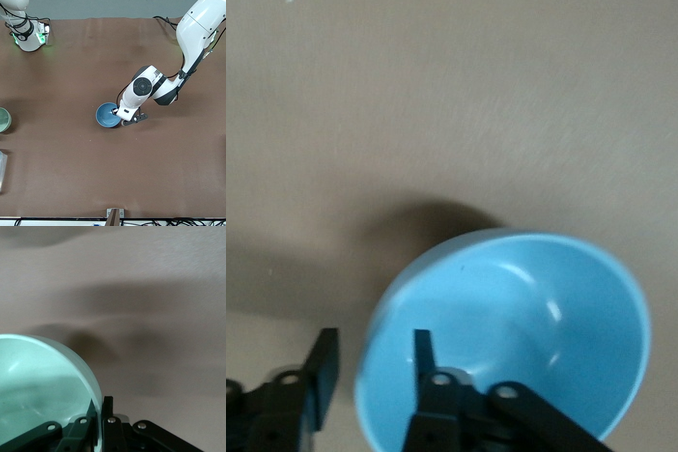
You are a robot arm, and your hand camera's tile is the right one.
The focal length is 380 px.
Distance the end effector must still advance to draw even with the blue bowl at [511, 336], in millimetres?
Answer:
38 millimetres.
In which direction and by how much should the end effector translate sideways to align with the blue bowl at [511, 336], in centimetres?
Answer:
Right: 7.2 centimetres.
